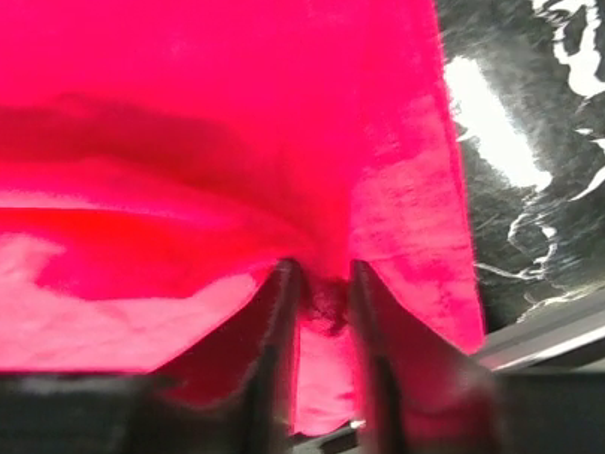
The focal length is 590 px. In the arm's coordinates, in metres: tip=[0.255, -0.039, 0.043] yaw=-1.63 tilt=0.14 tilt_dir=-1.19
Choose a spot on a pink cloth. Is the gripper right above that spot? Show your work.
Pink cloth: pixel (142, 54)
Spot straight below the gripper: (311, 193)
Error right in the image ≈ -0.038 m
Error up in the image ≈ 0.045 m
Image right, in the arm's axes = (cos(yaw), sin(yaw)) = (cos(-1.63), sin(-1.63)) = (-0.059, -0.998)
Image up, in the arm's axes = (-sin(yaw), cos(yaw)) = (0.998, -0.059)
Move = error right × image right + error up × image up = -0.038 × (-0.059, -0.998) + 0.045 × (0.998, -0.059) = (0.047, 0.035) m
Target = tip + move = (0.255, -0.039) + (0.047, 0.035) = (0.302, -0.004) m
Distance to move = √(0.047² + 0.035²) = 0.059 m
Lined up (within 0.02 m)? 0.059 ≥ 0.02, so no
